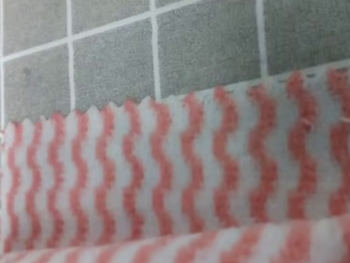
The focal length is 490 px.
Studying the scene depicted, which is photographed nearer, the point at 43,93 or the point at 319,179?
the point at 319,179

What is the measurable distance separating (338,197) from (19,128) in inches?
6.18

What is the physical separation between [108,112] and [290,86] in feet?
0.268

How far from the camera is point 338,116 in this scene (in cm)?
16.3

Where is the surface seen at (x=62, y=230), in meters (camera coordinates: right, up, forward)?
(-0.050, -0.044, 0.221)

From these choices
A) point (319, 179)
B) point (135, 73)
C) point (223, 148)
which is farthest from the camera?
point (135, 73)

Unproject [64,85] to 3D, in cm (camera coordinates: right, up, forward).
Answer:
(-5.2, 2.2, 23.5)

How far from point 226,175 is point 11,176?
0.117 meters

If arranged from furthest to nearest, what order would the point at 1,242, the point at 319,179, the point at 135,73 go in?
1. the point at 1,242
2. the point at 135,73
3. the point at 319,179

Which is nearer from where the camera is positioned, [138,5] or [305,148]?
[305,148]

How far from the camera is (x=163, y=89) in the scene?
20.5 centimetres

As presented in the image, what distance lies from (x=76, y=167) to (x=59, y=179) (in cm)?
1.1

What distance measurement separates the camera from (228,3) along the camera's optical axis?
0.635ft

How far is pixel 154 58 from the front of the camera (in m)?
0.209

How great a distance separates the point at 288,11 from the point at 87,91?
97 mm

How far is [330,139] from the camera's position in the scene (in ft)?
0.534

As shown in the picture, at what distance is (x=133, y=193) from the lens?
0.203m

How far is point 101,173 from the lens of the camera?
0.214 m

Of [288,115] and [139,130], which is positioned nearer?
[288,115]

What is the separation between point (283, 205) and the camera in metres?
0.168

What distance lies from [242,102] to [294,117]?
0.070 feet

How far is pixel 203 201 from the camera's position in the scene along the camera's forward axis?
0.609 ft

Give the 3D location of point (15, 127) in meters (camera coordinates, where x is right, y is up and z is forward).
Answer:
(-0.078, 0.002, 0.247)
